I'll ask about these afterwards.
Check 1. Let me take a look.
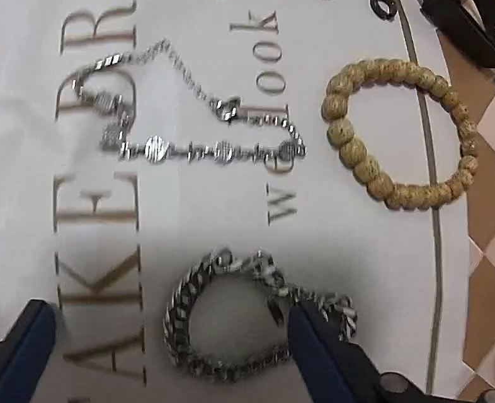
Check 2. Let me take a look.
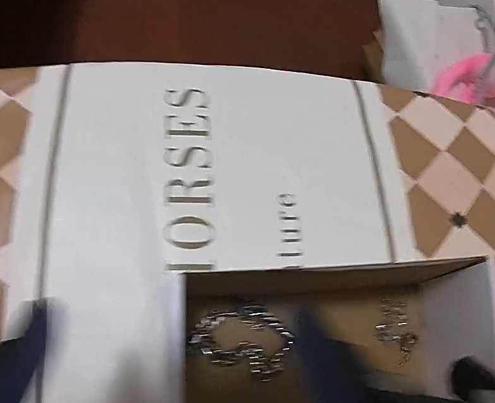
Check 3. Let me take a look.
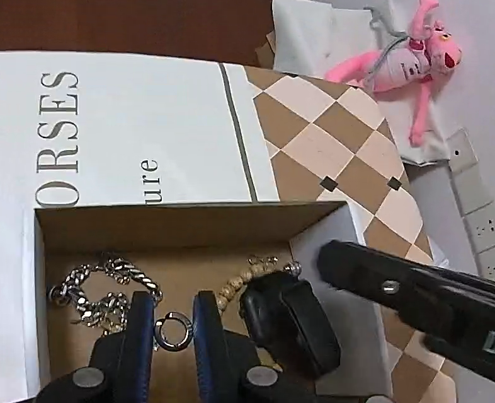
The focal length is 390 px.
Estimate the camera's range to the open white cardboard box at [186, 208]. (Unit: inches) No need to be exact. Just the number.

7

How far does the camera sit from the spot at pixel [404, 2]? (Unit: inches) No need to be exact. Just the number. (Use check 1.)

7

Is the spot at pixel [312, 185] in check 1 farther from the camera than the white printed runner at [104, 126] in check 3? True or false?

false

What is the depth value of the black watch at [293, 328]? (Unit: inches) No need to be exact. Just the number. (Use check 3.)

8

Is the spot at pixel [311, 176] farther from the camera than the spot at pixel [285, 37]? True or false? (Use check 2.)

false

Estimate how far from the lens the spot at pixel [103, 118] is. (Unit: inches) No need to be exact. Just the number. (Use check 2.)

10

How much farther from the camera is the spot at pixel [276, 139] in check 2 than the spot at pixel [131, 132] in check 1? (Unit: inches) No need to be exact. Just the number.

6

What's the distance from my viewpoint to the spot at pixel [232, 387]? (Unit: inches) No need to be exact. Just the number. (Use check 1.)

5

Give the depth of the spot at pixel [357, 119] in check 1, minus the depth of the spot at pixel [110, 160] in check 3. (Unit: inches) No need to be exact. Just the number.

-4

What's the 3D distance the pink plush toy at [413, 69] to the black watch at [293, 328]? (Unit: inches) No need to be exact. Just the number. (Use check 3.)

29

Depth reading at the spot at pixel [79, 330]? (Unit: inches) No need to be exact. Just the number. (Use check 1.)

4

